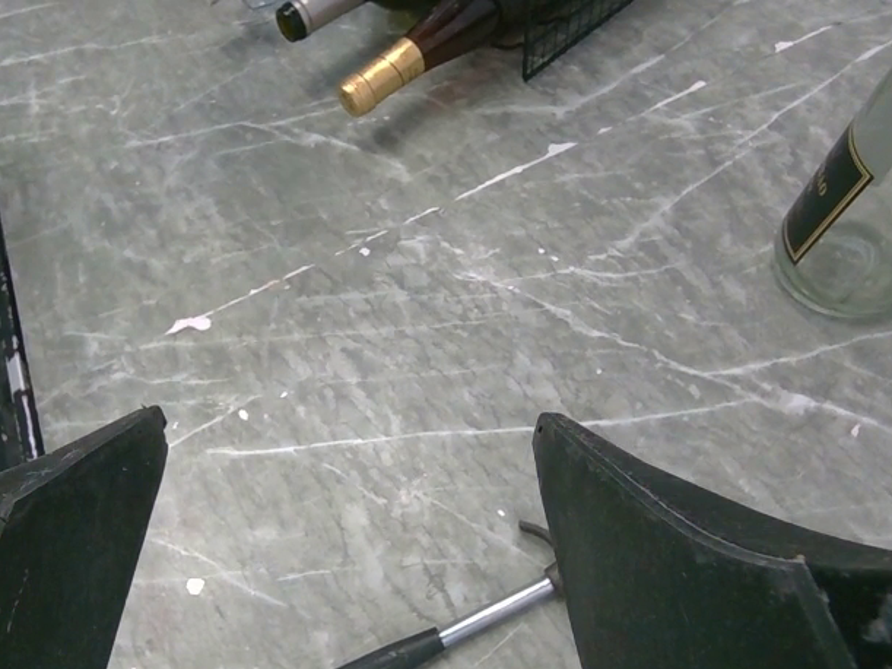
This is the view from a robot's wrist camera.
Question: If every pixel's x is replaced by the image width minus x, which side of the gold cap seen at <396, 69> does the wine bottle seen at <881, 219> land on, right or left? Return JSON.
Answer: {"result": "left"}

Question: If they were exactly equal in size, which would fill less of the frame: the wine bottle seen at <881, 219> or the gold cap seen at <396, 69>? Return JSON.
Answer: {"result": "the gold cap"}

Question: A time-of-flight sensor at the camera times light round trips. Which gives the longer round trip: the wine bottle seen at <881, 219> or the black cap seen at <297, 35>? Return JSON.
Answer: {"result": "the black cap"}

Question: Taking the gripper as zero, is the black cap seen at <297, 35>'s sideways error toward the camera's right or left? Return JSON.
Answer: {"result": "left"}

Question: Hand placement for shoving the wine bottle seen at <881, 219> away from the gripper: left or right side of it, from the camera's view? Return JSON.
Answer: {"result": "left"}

